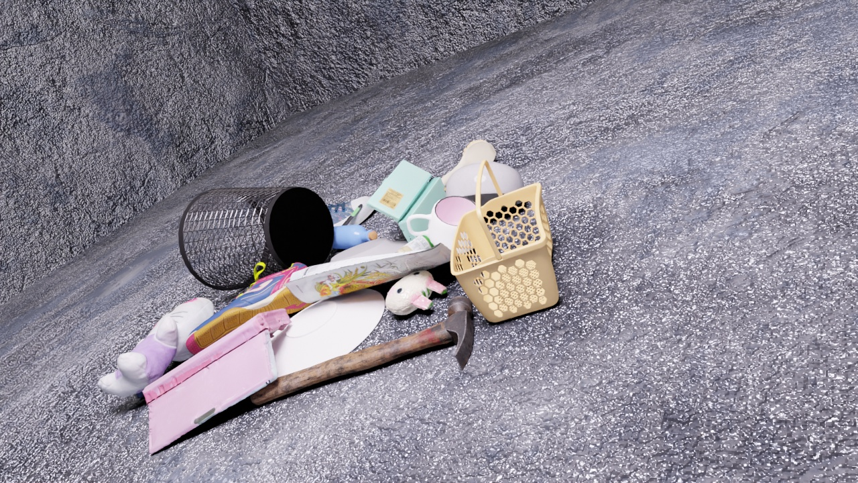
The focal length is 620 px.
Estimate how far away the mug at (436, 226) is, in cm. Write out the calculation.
Edges: (403, 248), (474, 204)
Physical size ~ 13.4 cm
Apparent size = sqrt((474 - 403)**2 + (248 - 204)**2) = 84 px
Distance = focal length * physical size / apparent size = 620 * 13.4 / 84 = 98.9 cm
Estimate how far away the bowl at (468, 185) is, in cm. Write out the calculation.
Edges: (446, 196), (512, 167)
Physical size ~ 12.2 cm
Apparent size = sqrt((512 - 446)**2 + (196 - 167)**2) = 72 px
Distance = focal length * physical size / apparent size = 620 * 12.2 / 72 = 105.1 cm
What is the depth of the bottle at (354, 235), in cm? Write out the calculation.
Edges: (333, 238), (377, 235)
Physical size ~ 8.8 cm
Apparent size = sqrt((377 - 333)**2 + (238 - 235)**2) = 44 px
Distance = focal length * physical size / apparent size = 620 * 8.8 / 44 = 124.0 cm
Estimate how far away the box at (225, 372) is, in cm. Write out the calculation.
Edges: (148, 413), (290, 321)
Physical size ~ 25.0 cm
Apparent size = sqrt((290 - 148)**2 + (413 - 321)**2) = 169 px
Distance = focal length * physical size / apparent size = 620 * 25.0 / 169 = 91.7 cm
